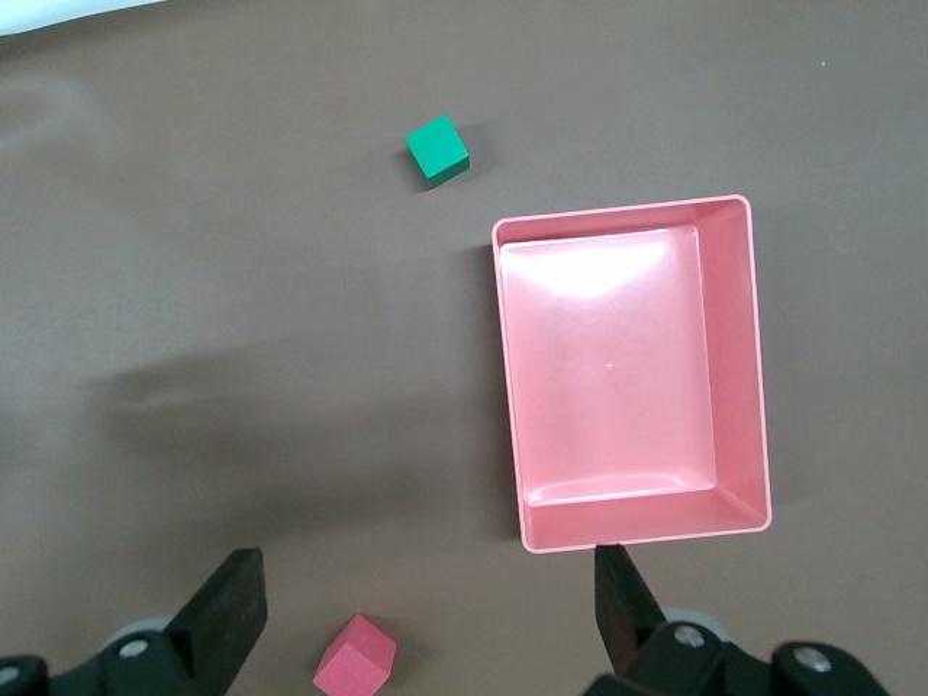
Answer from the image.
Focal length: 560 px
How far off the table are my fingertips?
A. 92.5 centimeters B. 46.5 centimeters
B
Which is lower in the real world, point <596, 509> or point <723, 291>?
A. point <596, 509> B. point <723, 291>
A
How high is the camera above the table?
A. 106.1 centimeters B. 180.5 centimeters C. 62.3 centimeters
C
